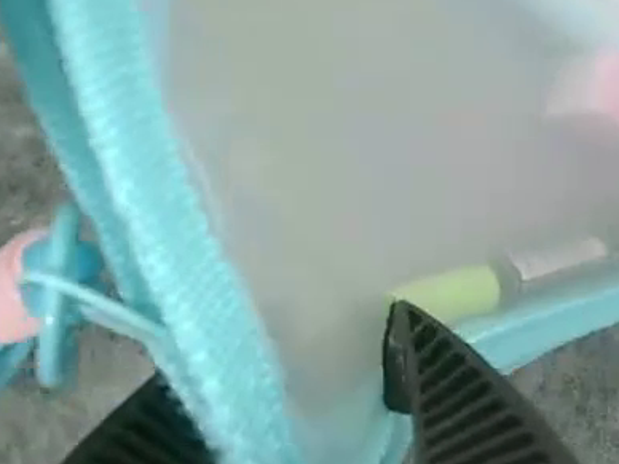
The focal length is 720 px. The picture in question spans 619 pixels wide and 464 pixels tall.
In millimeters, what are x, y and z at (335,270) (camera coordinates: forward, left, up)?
(174, -6, -9)

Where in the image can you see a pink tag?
(5, 289)

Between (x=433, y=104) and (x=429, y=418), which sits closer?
(x=429, y=418)

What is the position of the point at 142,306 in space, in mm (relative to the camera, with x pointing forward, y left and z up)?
(98, 22, -10)

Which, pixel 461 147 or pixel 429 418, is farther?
pixel 461 147

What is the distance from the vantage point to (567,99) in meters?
0.20

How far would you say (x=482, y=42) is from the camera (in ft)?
0.62

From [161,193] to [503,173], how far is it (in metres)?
0.12

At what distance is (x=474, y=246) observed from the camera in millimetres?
186

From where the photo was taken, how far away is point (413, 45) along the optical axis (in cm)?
18.5

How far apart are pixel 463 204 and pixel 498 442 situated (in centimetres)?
10.0

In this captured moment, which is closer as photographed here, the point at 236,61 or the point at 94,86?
the point at 94,86

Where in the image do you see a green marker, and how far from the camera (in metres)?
[457,292], 0.180 metres

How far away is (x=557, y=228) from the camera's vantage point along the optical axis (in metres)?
0.19

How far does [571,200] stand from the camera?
0.20m

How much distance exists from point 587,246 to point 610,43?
0.06 metres

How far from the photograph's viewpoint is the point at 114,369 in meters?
0.18

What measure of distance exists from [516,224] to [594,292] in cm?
3.0

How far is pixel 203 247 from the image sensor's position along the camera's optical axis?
9.7cm
